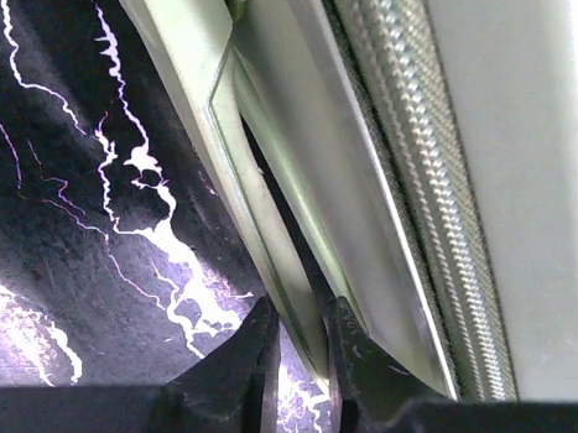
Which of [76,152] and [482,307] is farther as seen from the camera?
[76,152]

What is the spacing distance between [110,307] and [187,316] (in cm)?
3.1

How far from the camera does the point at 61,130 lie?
156 millimetres

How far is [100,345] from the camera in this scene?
0.184 m

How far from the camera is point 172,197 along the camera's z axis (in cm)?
18.0

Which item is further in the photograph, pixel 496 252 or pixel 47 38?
pixel 47 38

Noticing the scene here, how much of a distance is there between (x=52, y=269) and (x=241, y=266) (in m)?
0.072

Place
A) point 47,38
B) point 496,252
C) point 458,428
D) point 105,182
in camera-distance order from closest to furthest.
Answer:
point 458,428 < point 496,252 < point 47,38 < point 105,182

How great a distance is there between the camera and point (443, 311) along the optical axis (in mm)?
125

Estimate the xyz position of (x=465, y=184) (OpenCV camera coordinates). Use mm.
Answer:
(40, -7, 107)

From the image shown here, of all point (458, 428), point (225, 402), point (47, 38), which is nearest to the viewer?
point (458, 428)

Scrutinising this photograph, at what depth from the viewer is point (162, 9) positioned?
101mm

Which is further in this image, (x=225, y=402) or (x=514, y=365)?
(x=514, y=365)

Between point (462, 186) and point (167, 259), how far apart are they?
11.9 centimetres

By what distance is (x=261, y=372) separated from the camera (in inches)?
3.69

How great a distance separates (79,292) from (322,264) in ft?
0.289

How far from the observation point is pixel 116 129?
0.536 feet

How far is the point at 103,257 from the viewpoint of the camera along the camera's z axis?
174 mm

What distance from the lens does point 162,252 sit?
0.185 metres

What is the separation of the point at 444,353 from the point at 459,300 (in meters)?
0.023

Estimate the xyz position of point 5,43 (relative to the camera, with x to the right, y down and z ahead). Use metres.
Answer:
(-0.080, -0.049, 0.142)

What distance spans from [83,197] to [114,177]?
0.012 metres

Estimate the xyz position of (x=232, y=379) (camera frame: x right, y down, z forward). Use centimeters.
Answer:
(-1.0, 2.8, 8.1)
